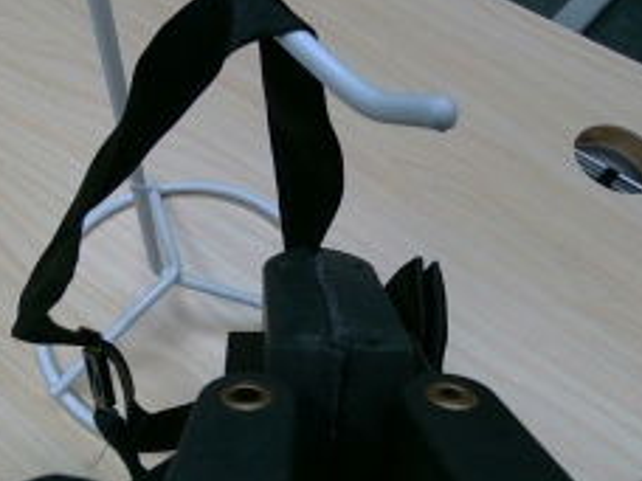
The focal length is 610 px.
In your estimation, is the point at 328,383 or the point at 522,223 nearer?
the point at 328,383

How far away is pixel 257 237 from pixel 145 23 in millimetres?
176

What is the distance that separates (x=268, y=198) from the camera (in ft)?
1.05

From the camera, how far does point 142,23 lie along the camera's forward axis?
383 millimetres

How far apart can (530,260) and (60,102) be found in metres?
0.27

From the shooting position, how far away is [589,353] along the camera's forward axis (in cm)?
29.3

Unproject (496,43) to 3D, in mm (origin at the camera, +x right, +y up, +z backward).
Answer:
(110, 124, -403)

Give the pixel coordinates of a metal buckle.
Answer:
(105, 389)

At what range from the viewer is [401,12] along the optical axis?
41.1cm

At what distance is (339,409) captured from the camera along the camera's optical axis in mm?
82

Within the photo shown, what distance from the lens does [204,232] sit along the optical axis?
305mm

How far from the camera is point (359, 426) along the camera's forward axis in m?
0.08

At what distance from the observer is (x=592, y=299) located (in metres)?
0.31

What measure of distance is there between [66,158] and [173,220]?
0.07 meters

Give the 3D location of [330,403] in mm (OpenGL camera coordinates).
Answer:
(1, -22, -82)

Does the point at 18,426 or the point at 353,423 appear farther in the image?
the point at 18,426

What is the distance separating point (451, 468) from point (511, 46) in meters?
0.39

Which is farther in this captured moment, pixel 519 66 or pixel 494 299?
pixel 519 66
